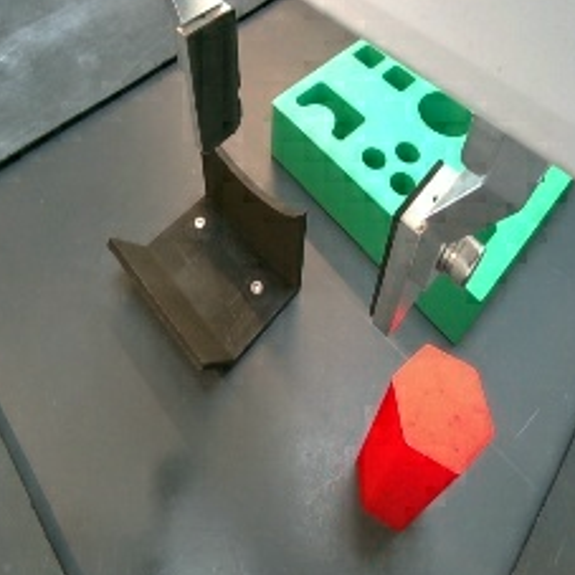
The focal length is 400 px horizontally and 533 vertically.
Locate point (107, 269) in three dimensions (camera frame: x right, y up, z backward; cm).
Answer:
(-15.9, 1.2, -34.4)

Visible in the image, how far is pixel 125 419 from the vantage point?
0.287 m

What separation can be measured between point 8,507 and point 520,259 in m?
0.427

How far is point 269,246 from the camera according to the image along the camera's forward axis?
33.3 centimetres

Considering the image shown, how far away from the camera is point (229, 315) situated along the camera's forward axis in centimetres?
32.2

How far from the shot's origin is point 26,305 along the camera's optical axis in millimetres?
326

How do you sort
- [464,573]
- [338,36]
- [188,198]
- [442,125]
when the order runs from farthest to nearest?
[338,36] → [442,125] → [188,198] → [464,573]

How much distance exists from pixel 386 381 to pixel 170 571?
181mm

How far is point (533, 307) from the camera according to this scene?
34.5 centimetres

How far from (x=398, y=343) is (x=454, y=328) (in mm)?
44

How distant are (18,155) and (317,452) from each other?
1.241ft

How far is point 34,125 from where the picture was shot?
0.409 metres

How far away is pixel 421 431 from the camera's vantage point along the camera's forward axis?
190 millimetres

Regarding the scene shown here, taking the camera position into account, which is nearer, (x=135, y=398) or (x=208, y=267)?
(x=135, y=398)

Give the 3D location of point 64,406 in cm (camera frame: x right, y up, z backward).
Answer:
(-16.7, -6.7, -28.9)

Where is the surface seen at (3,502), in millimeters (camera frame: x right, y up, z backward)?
(-177, -101, -241)

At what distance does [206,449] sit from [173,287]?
0.104 m

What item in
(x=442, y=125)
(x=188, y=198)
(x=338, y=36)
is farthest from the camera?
(x=338, y=36)

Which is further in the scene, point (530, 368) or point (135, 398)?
point (530, 368)

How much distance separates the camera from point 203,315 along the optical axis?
0.320m

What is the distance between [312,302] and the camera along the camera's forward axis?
33.8cm

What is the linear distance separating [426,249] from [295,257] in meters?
0.204

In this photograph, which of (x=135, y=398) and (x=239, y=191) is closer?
(x=135, y=398)
